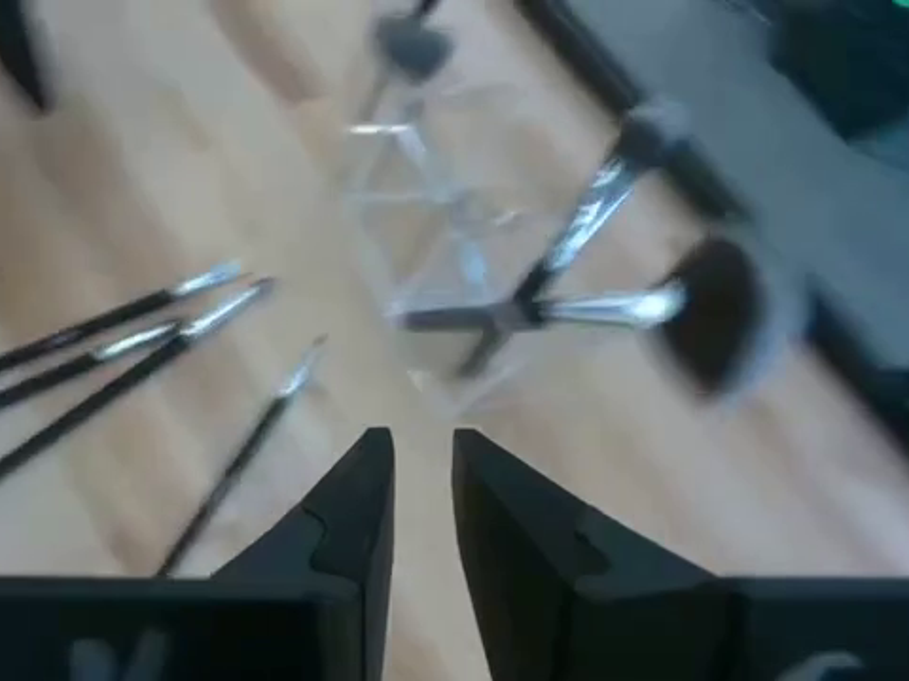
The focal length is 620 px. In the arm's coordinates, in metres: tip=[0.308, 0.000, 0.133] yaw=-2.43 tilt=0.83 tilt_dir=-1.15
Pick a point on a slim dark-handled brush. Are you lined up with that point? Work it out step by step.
Slim dark-handled brush: at (216, 318)
Spot straight below the gripper: (272, 541)
Error right in the picture ≈ -0.031 m
Error up in the picture ≈ 0.096 m
Picture right, in the arm's axes = (cos(yaw), sin(yaw)) = (cos(-2.43), sin(-2.43)) = (-0.757, -0.653)
Picture up, in the arm's axes = (-sin(yaw), cos(yaw)) = (0.653, -0.757)
Move = error right × picture right + error up × picture up = -0.031 × (-0.757, -0.653) + 0.096 × (0.653, -0.757) = (0.086, -0.052) m
Target = tip + move = (0.308, 0.000) + (0.086, -0.052) = (0.394, -0.052) m
Distance to move = √(0.086² + (-0.052)²) = 0.100 m
Lined up (within 0.02 m)? 0.100 ≥ 0.02, so no
